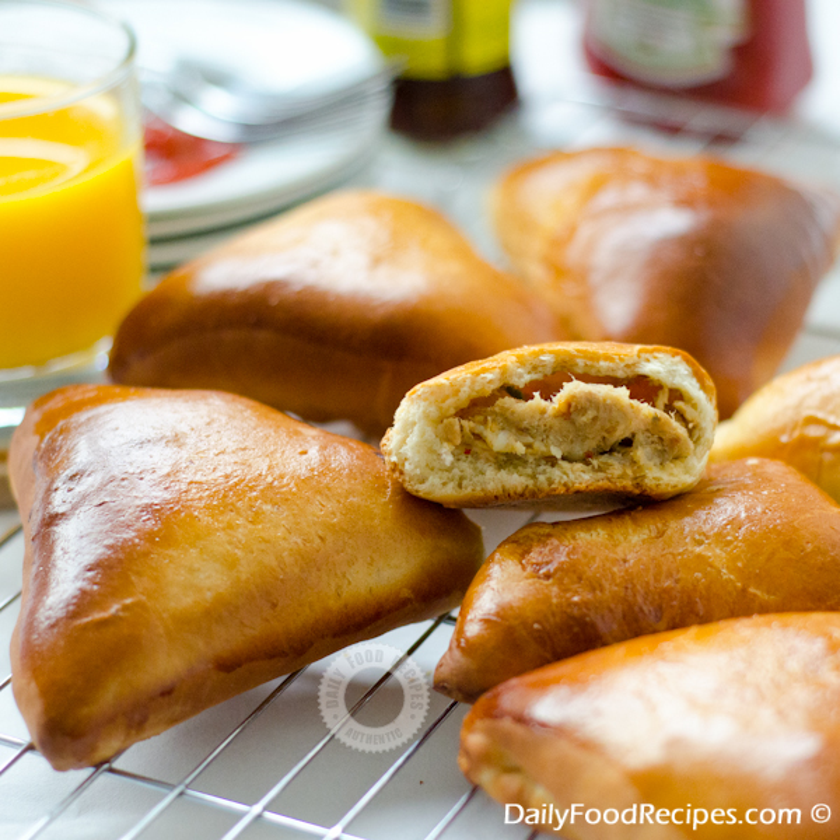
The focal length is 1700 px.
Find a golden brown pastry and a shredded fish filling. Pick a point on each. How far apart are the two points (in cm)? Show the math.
Golden brown pastry: at (200, 559), depth: about 35.8 cm
Shredded fish filling: at (576, 422), depth: about 37.3 cm
Difference across the image: about 8.5 cm
Depth difference = 37.3 - 35.8 = 1.5 cm
Distance = sqrt(difference across the image^2 + depth difference^2) = sqrt(8.5^2 + 1.5^2) = 8.6 cm
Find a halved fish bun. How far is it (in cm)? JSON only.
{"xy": [556, 427], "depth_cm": 37.3}
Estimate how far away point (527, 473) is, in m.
0.373
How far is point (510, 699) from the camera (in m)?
0.336
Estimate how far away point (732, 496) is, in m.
0.375
